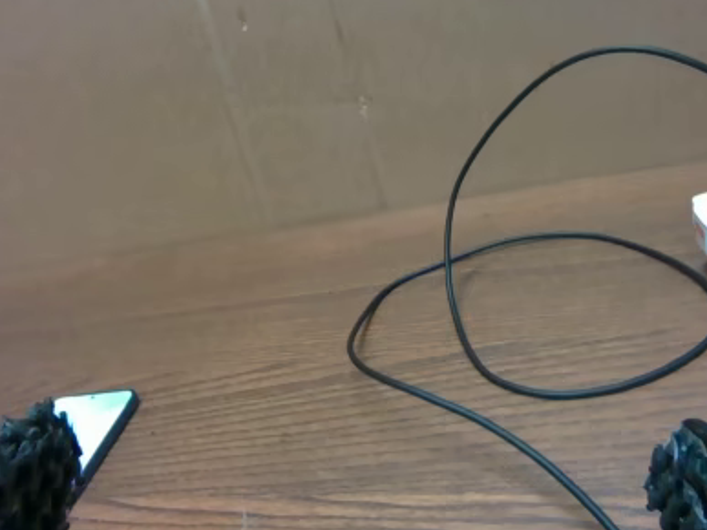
The forward offset of the phone from the gripper's fingertips along the approach axis is 267 mm.
The phone lies to the gripper's left.
